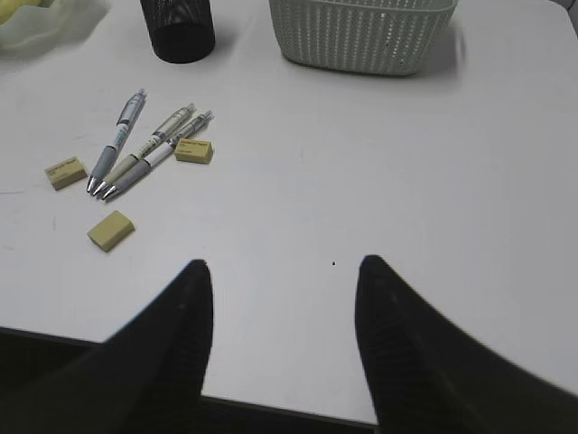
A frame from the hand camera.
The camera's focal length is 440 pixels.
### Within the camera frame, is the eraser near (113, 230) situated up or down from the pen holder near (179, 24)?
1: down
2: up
1

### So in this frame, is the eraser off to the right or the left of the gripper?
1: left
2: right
1

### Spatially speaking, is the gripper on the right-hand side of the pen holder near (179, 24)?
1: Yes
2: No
1

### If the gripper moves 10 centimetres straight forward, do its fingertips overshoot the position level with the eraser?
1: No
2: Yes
1

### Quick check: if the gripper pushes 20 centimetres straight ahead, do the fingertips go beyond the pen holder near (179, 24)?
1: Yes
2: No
2

